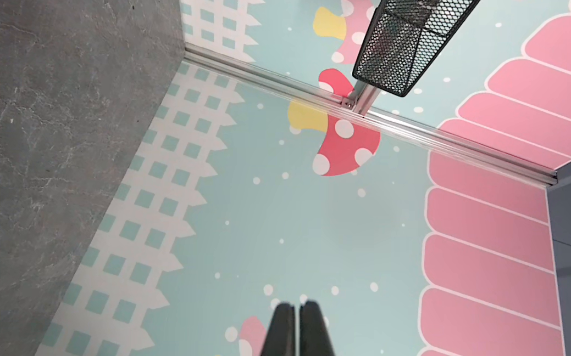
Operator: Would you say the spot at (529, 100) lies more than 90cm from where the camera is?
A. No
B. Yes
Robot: A. No
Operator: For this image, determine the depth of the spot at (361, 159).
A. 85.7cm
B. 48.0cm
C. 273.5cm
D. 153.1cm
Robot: A. 85.7cm
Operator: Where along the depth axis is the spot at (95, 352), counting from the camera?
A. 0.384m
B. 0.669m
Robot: B. 0.669m
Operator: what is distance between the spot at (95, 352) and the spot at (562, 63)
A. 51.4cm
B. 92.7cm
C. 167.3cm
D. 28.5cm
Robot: B. 92.7cm
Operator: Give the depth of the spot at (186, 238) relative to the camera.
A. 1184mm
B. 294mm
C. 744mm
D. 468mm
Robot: C. 744mm
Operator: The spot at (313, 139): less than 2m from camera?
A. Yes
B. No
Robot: A. Yes
